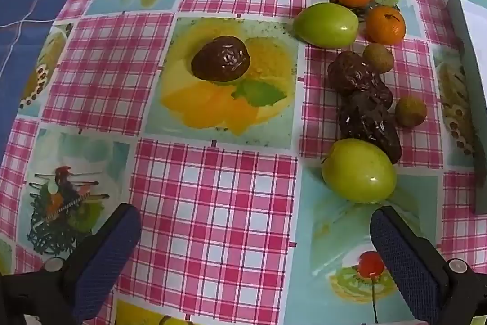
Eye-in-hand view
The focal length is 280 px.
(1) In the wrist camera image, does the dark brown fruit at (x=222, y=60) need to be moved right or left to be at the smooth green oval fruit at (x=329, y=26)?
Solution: Right.
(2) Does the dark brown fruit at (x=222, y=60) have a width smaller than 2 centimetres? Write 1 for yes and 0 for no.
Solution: 0
